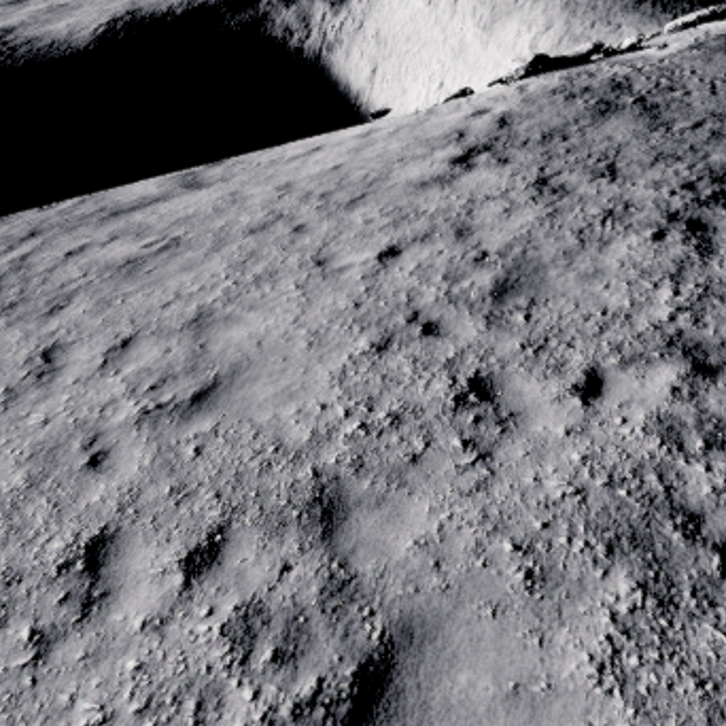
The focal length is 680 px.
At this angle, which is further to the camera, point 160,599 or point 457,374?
point 457,374

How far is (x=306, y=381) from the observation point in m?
7.70

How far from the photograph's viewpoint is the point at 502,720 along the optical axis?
14.1 ft

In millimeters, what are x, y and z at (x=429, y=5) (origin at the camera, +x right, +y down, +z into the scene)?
(7135, -40487, 80547)

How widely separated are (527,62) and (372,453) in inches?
658

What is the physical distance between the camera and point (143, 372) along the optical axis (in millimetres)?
8279

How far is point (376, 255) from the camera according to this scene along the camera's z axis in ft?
33.4

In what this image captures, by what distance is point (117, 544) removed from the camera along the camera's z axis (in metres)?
5.89

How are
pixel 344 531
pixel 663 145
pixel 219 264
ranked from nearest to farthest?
pixel 344 531
pixel 219 264
pixel 663 145

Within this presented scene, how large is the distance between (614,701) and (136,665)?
10.9 ft

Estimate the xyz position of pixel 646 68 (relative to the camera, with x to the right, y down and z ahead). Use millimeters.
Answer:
(6356, -6657, 16549)

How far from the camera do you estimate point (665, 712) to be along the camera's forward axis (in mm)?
4279

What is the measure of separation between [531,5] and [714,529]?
80.1m

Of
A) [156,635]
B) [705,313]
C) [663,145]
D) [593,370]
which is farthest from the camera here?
[663,145]

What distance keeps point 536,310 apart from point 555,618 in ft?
14.0

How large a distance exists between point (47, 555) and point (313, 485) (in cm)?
251

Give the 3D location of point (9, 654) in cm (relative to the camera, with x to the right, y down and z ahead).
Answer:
(-281, 231, 503)

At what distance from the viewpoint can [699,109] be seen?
13636 mm

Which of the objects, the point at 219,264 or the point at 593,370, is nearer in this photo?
the point at 593,370

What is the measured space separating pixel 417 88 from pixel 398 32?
31.2ft

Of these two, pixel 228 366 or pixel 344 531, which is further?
pixel 228 366

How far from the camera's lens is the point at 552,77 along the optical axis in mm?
18749

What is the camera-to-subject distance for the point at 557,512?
570cm
